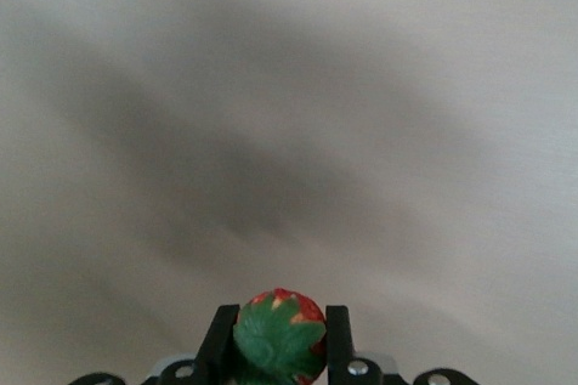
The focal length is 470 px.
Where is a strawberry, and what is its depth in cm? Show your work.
Pixel: (279, 328)
Edges: (235, 346), (325, 341)
Span in the image = sqrt((325 - 235)**2 + (346 - 341)**2) = 90 px
Actual span ~ 2.6 cm
Distance from the camera = focal length * actual span / span in the image = 470 * 2.6 / 90 = 13.6 cm
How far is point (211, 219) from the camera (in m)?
0.250
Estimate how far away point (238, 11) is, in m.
0.235
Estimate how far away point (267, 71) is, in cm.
23.4
